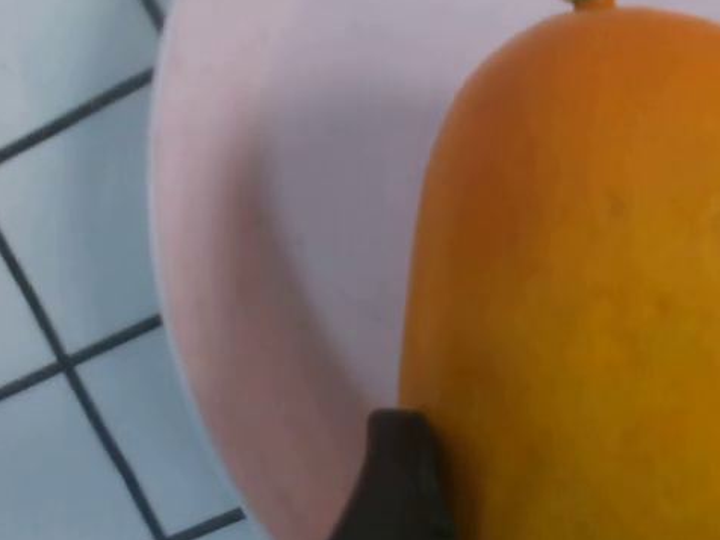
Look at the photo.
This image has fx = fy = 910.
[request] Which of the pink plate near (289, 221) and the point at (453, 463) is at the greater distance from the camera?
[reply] I'd go with the pink plate near (289, 221).
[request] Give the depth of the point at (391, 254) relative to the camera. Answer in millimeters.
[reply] I'd say 176 millimeters.
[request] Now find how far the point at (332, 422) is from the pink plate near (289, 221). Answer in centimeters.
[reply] That's roughly 4.0 centimeters.
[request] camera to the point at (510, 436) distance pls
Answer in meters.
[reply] About 0.092 meters.
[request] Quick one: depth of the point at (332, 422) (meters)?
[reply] I'd estimate 0.176 meters.
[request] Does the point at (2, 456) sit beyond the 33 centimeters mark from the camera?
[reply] no
